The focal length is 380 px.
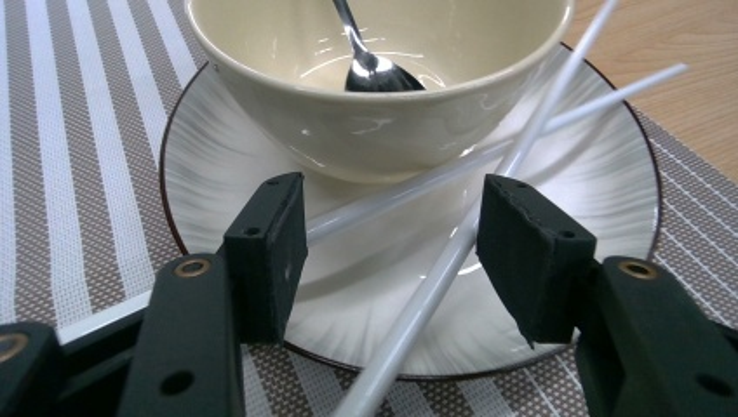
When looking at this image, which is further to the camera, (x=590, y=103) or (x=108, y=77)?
(x=108, y=77)

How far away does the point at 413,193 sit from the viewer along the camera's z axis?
0.495 feet

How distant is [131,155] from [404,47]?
5.35 inches

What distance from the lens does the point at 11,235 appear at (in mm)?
148

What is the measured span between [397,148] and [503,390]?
8.6cm

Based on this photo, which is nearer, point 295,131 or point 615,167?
point 295,131

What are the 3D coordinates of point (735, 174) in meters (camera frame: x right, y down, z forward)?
(0.171, -0.016, 0.175)

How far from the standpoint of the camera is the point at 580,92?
167mm

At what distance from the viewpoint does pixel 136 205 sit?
0.517 feet

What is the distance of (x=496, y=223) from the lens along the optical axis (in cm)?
9.2

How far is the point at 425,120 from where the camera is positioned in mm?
96

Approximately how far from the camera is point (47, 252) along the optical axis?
0.476ft

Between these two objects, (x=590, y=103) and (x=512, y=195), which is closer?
(x=512, y=195)

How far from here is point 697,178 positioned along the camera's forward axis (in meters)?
0.173

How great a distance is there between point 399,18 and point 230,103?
8.5 cm

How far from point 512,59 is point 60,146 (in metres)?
0.201

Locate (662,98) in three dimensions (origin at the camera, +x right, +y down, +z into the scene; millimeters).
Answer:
(159, -60, 203)

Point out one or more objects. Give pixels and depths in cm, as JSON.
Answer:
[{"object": "metal spoon", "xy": [373, 72], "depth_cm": 15.0}, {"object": "white plate", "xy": [204, 160], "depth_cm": 14.7}, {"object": "cream bowl", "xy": [383, 122], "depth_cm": 9.5}]
